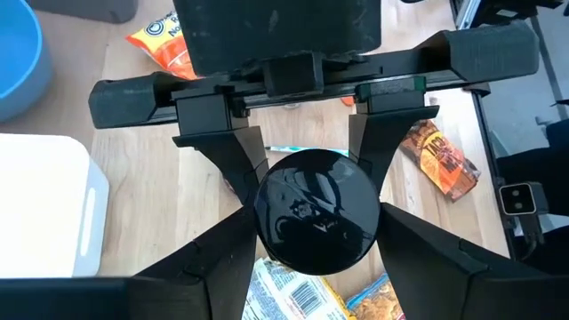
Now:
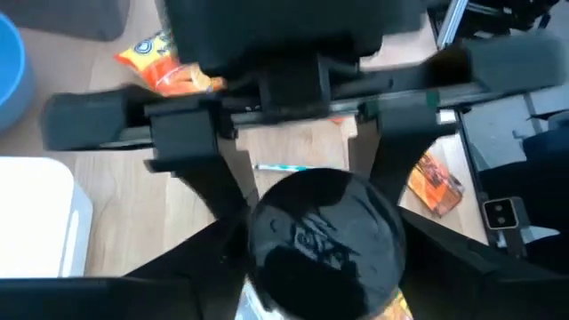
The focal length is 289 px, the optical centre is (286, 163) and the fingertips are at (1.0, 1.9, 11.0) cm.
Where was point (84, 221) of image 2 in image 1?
[101, 200]
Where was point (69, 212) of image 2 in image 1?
[85, 190]
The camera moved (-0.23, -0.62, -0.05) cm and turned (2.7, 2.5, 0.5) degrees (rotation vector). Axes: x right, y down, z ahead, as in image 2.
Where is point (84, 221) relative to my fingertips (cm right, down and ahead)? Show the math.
In image 1: (101, 200)
Lens distortion: small
With the camera's turn undone = (101, 200) rotated by (-2.7, -2.5, -0.5) degrees = (82, 217)
Parallax in y = 217 − 221 = -4 px, too small to triangulate
Estimated depth ≈ 27.3 cm
Right of the camera ≈ -19.3 cm
Down from the camera ≈ 5.6 cm
From the fingertips = (right, down, depth) − fingertips = (-19.3, 5.6, 27.3) − (1.0, 1.9, 11.0) = (-20.3, 3.7, 16.3) cm
Would closing now pinch that exact spot? no
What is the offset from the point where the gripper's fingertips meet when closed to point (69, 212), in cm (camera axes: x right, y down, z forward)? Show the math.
In image 1: (85, 190)
Lens distortion: small
With the camera's turn undone = (85, 190) rotated by (-2.7, -2.5, -0.5) degrees = (65, 207)
Parallax in y = 207 − 212 = -5 px, too small to triangulate
Estimated depth ≈ 23.0 cm
Right of the camera ≈ -17.5 cm
Down from the camera ≈ 4.0 cm
From the fingertips = (right, down, depth) − fingertips = (-17.5, 4.0, 23.0) − (1.0, 1.9, 11.0) = (-18.5, 2.1, 12.0) cm
Would closing now pinch that exact spot? no
